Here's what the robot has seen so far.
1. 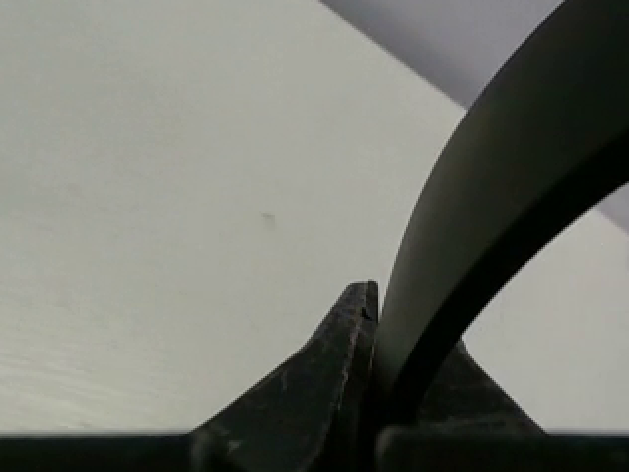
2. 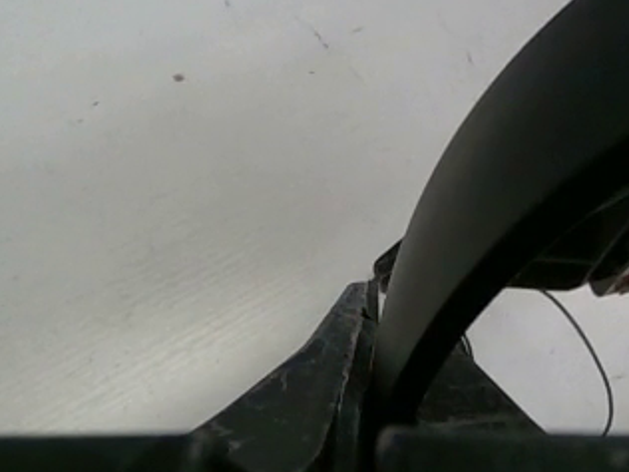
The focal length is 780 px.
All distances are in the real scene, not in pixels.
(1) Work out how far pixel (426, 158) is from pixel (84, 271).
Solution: 247 mm
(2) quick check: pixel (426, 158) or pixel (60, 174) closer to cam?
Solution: pixel (60, 174)
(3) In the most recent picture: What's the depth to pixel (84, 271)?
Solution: 459 mm
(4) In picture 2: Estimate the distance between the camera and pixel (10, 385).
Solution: 426 mm
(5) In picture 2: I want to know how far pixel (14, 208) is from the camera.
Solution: 458 mm
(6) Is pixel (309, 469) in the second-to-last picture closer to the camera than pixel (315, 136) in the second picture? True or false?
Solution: true
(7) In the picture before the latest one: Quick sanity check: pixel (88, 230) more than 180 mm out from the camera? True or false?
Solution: true
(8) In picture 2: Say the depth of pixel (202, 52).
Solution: 534 mm
